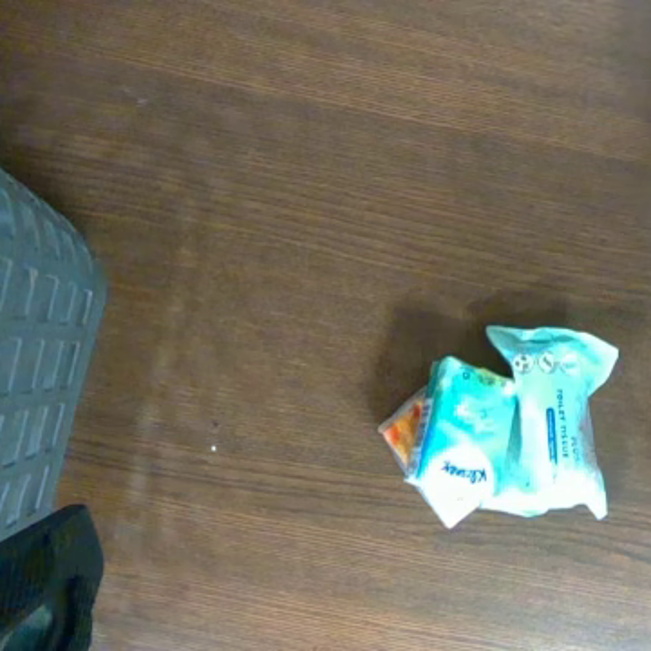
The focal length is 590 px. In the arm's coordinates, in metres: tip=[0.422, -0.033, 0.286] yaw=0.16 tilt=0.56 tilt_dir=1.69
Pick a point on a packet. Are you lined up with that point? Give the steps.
Packet: at (563, 360)
Going straight down, the gripper lands at: (380, 426)
Offset right in the picture ≈ 0.108 m
Offset up in the picture ≈ 0.041 m
Picture right, in the arm's axes = (cos(yaw), sin(yaw)) = (cos(0.16), sin(0.16)) = (0.987, 0.159)
Picture up, in the arm's axes = (-sin(yaw), cos(yaw)) = (-0.159, 0.987)
Move = offset right × picture right + offset up × picture up = 0.108 × (0.987, 0.159) + 0.041 × (-0.159, 0.987) = (0.100, 0.058) m
New position = tip + move = (0.422, -0.033) + (0.100, 0.058) = (0.522, 0.025) m
Distance to move = √(0.100² + 0.058²) = 0.116 m
Lined up (within 0.02 m)? 0.116 ≥ 0.02, so no
